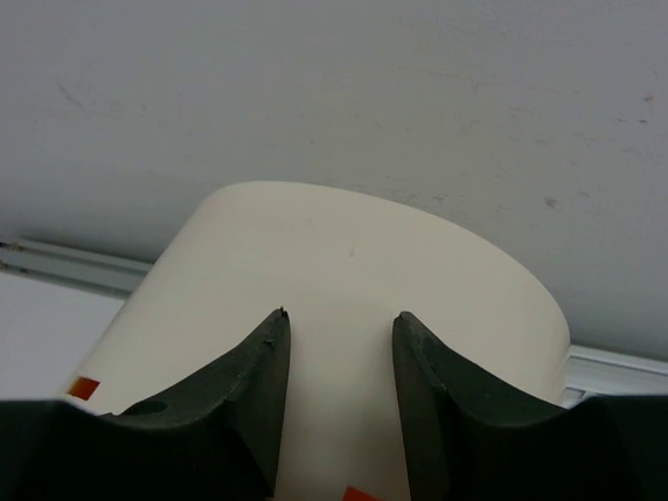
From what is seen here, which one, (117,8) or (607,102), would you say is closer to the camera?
(607,102)

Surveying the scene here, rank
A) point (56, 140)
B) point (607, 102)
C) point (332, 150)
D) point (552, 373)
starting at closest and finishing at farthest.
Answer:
point (552, 373)
point (607, 102)
point (332, 150)
point (56, 140)

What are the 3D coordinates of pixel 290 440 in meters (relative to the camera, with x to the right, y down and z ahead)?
(-0.013, 0.055, 0.132)

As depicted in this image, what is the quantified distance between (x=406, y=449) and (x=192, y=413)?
0.069 metres

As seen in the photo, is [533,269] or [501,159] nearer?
[501,159]

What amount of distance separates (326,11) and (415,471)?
0.241 m

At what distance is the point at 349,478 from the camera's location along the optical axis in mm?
126

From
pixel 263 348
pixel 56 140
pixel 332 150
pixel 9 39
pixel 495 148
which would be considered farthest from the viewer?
pixel 56 140

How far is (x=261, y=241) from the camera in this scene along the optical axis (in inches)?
7.01

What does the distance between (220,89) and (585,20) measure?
232 mm

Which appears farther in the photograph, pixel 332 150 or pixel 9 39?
pixel 9 39

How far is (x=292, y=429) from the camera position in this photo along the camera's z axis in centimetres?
13.3

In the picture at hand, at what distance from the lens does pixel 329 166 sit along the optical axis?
13.81 inches

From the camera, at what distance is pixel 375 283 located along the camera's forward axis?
0.520 ft

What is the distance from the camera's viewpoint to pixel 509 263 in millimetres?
175

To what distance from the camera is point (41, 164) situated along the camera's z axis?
49.0cm

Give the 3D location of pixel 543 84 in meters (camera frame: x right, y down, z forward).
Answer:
(0.115, -0.091, 0.248)

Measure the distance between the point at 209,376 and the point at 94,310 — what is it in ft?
1.584

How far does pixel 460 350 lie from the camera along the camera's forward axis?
15.3 centimetres

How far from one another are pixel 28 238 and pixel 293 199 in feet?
2.011

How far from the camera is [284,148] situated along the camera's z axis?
1.157 ft

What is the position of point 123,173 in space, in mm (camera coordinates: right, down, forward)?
(-204, -75, 451)

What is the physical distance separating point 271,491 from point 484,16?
0.234 m
